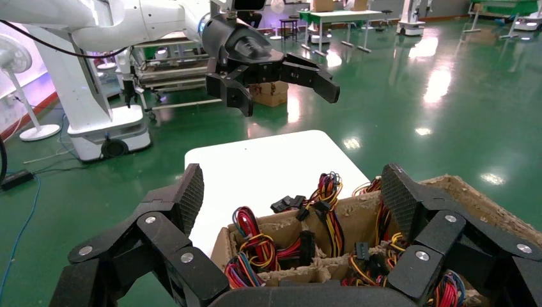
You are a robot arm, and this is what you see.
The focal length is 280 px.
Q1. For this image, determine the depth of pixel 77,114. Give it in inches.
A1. roughly 60.9 inches

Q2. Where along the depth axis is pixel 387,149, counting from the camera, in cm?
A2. roughly 203.5 centimetres

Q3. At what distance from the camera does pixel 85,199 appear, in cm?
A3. roughly 155.8 centimetres

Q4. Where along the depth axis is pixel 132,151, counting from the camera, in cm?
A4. roughly 197.3 centimetres

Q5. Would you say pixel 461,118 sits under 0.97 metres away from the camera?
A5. no

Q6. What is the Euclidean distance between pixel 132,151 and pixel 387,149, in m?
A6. roughly 1.838 metres

